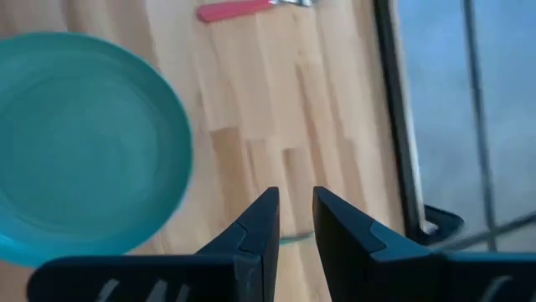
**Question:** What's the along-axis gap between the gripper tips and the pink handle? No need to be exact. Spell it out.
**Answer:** thirty-one centimetres

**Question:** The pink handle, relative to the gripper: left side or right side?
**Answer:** left

